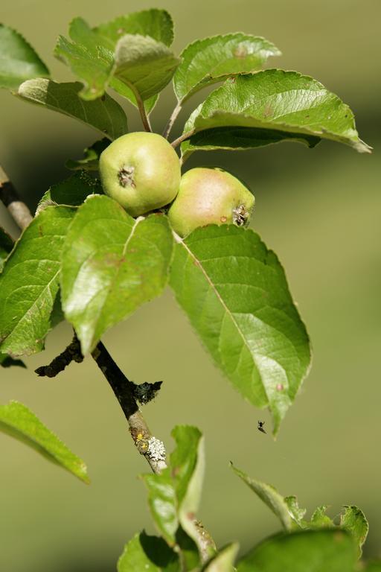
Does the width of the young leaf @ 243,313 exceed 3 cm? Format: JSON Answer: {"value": true}
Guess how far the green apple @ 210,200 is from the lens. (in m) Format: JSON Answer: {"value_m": 0.576}
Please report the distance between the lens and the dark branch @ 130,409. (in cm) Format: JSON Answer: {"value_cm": 59.6}
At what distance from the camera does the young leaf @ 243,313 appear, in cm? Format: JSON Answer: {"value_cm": 54.1}
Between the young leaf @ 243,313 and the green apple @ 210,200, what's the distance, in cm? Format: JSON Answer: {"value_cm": 6.7}
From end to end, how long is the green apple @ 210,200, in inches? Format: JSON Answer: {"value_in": 1.7}
